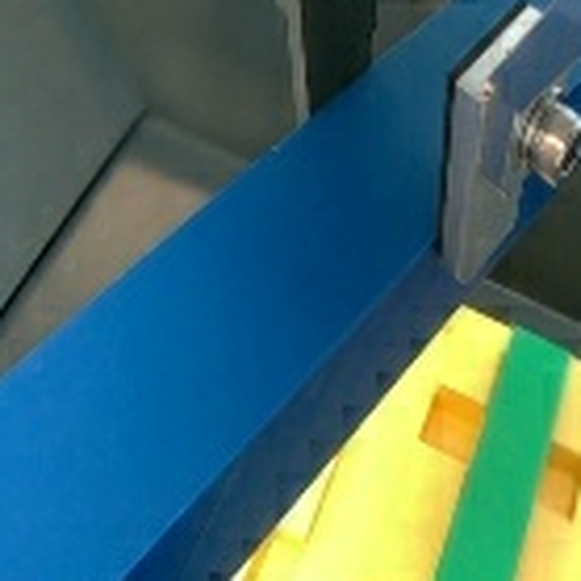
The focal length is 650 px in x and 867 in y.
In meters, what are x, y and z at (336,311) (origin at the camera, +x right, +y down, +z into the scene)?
(0.010, 0.003, 0.136)

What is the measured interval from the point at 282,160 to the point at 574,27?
6.9cm

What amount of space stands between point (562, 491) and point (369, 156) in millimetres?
293

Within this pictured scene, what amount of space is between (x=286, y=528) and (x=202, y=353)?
10.08 inches

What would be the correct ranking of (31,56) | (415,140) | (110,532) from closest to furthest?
1. (110,532)
2. (415,140)
3. (31,56)

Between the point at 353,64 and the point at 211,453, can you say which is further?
the point at 353,64

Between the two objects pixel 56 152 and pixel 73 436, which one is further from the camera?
pixel 56 152

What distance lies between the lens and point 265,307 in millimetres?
137

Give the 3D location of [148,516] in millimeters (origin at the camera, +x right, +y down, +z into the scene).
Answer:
(-24, 29, 116)

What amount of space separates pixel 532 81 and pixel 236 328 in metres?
0.069

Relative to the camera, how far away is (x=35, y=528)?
0.116 meters

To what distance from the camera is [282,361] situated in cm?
13.1

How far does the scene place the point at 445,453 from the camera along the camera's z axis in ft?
1.332

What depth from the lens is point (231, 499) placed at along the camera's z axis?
0.127 m

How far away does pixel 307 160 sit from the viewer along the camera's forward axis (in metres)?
0.156

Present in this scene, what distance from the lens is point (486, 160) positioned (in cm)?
12.2

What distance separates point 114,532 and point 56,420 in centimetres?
2.1

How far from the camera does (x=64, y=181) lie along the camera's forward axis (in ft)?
1.831

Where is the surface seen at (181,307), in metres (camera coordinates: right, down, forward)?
(-0.022, 0.003, 0.137)

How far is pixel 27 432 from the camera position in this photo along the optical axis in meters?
0.125

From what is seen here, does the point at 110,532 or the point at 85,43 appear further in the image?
the point at 85,43

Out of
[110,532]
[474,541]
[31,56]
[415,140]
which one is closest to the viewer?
[110,532]

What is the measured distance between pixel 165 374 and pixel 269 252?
0.030 metres
